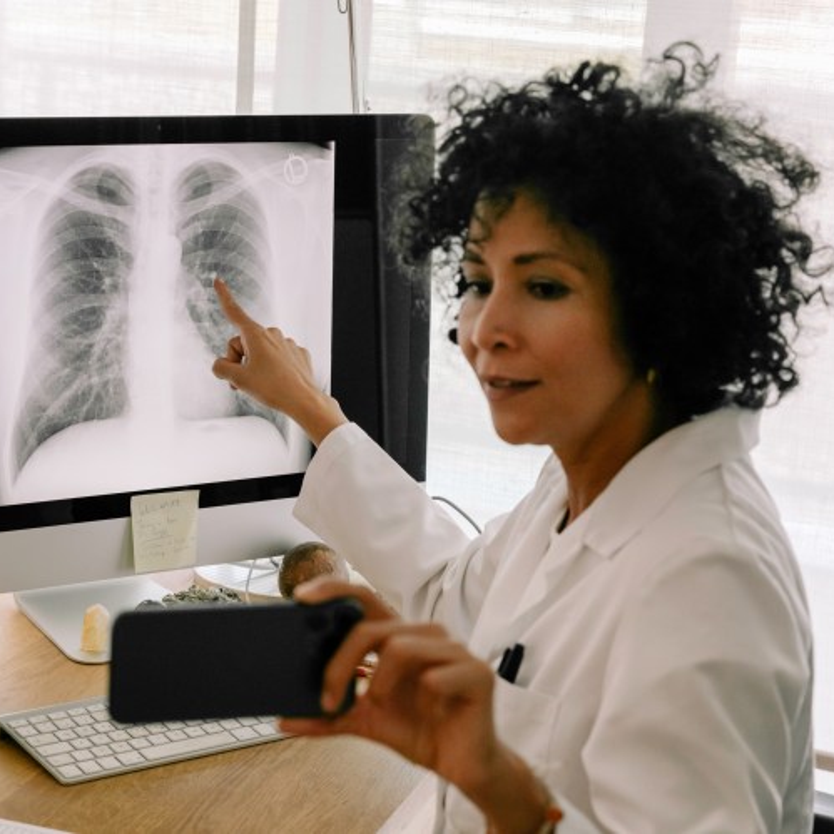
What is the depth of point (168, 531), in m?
1.551
